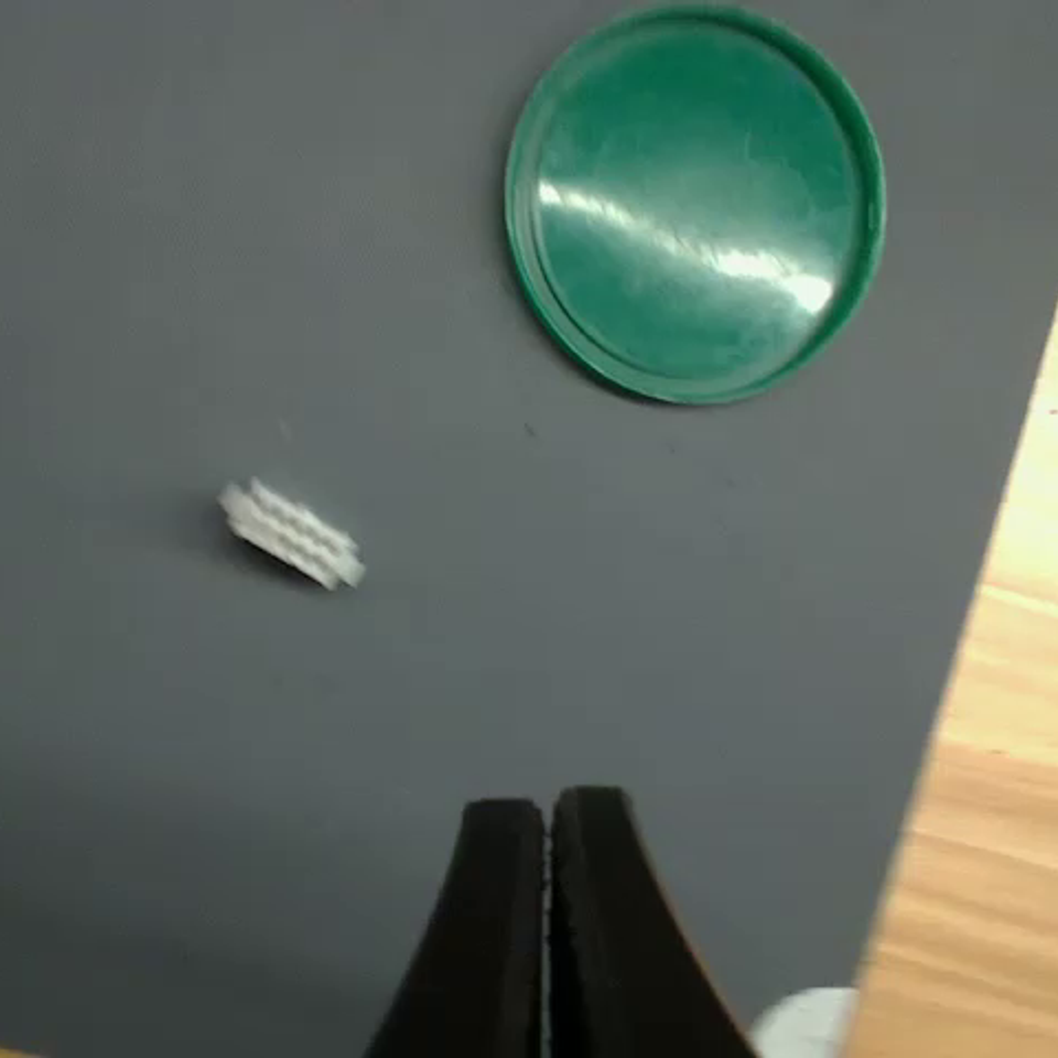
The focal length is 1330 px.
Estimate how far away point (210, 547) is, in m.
0.293
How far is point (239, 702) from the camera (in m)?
0.294
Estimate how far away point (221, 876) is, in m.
0.294
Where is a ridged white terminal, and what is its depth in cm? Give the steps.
Pixel: (292, 536)
Edge pixels: (221, 492), (362, 574)
Size in the image = sqrt((362 - 221)^2 + (574 - 492)^2) = 163 px
True size ≈ 3.6 cm
Depth = focal length * true size / size in the image = 1330 * 3.6 / 163 = 29.4 cm
